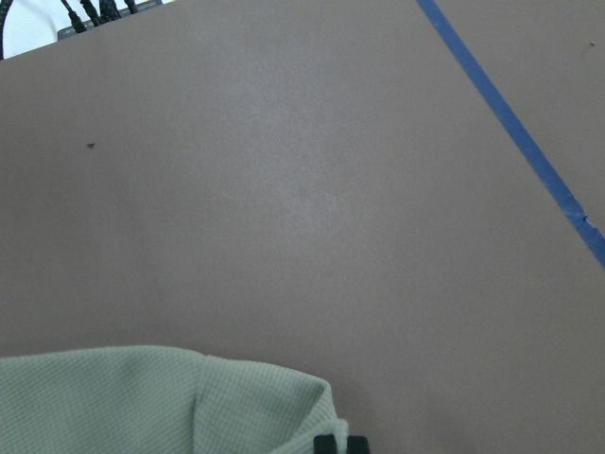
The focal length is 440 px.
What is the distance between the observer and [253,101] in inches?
9.73

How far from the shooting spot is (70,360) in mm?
186

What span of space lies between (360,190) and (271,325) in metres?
0.082

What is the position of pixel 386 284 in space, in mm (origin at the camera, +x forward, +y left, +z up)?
(210, -40, -28)

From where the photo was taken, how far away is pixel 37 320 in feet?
0.669

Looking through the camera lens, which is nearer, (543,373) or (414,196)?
(543,373)

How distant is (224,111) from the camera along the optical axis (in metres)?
0.245

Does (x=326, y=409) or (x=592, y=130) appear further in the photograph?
(x=592, y=130)

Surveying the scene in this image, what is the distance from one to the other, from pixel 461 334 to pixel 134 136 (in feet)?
0.644

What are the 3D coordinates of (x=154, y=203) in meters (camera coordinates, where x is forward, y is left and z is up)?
(0.225, 0.077, 0.011)

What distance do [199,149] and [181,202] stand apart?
3.2cm

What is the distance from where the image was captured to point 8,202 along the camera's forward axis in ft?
0.739

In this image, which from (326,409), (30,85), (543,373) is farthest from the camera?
(30,85)

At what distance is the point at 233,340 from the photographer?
0.200m

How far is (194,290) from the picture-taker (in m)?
0.208

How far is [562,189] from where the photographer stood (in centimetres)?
22.8

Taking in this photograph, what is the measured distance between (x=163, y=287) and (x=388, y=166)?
0.130m

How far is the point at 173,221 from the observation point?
22.1 cm

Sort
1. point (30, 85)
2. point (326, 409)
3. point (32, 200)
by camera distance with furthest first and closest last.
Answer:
point (30, 85) → point (32, 200) → point (326, 409)

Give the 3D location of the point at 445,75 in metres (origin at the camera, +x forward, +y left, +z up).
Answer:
(0.253, -0.082, 0.087)

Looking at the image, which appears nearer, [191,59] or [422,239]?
[422,239]

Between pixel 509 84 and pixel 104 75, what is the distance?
0.234m

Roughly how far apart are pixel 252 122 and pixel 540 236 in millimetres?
161
